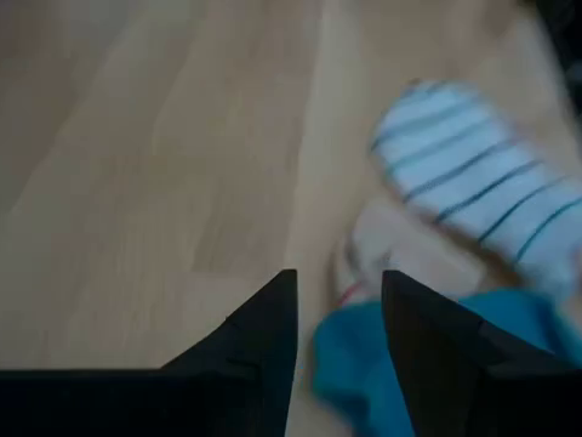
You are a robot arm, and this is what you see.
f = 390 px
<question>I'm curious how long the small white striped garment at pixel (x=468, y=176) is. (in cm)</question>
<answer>14.5 cm.</answer>
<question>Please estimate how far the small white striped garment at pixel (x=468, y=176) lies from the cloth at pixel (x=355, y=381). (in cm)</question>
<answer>14.7 cm.</answer>
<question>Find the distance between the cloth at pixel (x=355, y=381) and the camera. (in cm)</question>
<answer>16.1 cm.</answer>
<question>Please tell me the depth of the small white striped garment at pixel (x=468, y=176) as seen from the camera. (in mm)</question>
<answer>241 mm.</answer>
